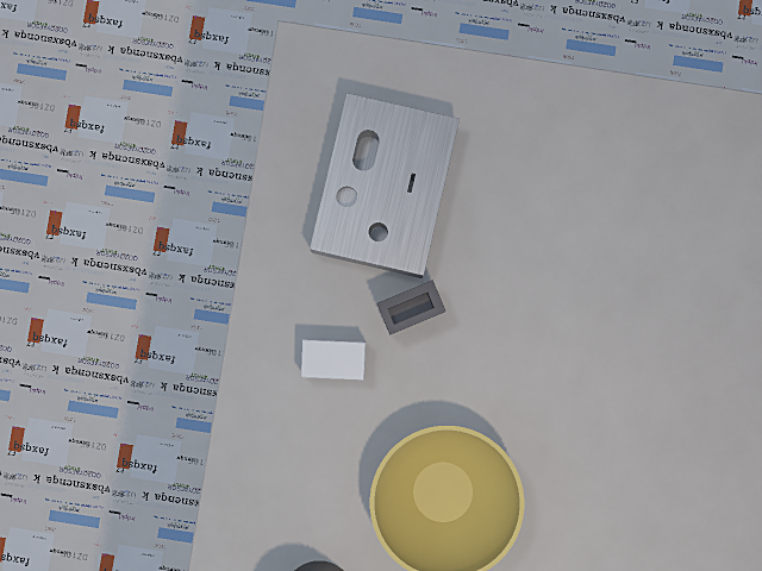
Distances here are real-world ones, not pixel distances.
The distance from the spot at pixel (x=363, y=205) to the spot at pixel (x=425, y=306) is 12.4 cm.
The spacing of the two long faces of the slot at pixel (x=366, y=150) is 2.4 cm.
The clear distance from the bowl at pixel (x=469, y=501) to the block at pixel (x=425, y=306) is 10.1 cm.
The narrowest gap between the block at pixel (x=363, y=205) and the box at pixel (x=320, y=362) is 8.1 cm.
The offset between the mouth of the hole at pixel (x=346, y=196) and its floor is 1.1 cm.
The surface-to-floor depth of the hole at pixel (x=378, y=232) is 4.0 cm.
